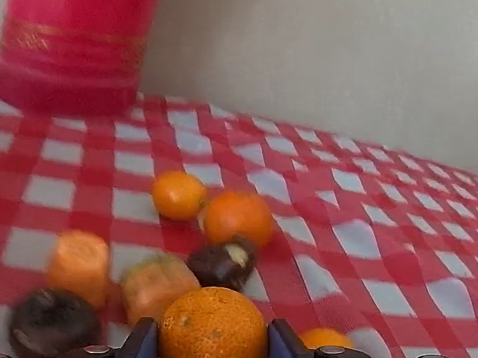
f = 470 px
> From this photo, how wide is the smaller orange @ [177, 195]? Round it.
Around 0.03m
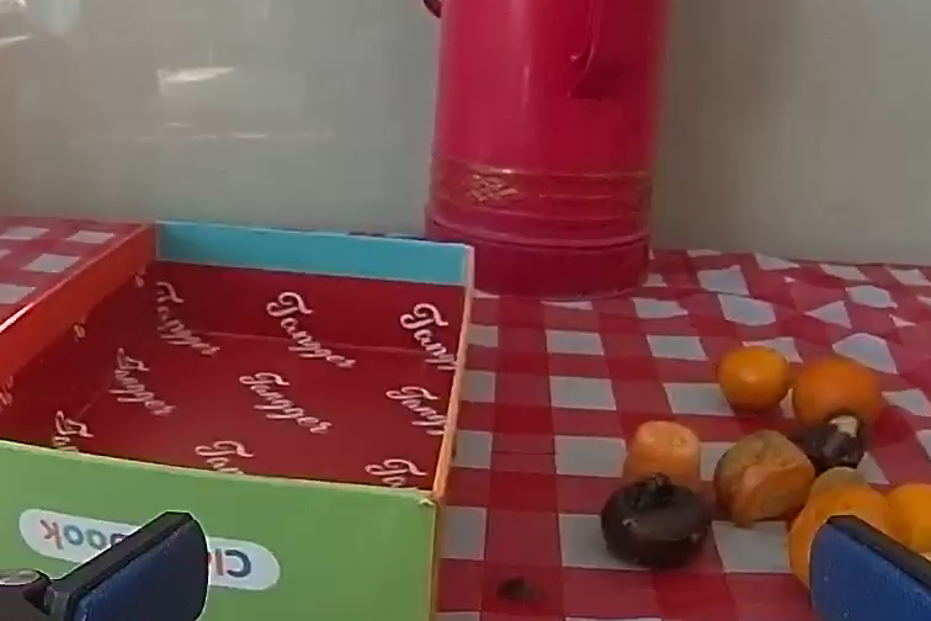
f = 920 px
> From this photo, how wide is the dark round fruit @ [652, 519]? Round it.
Around 0.04m
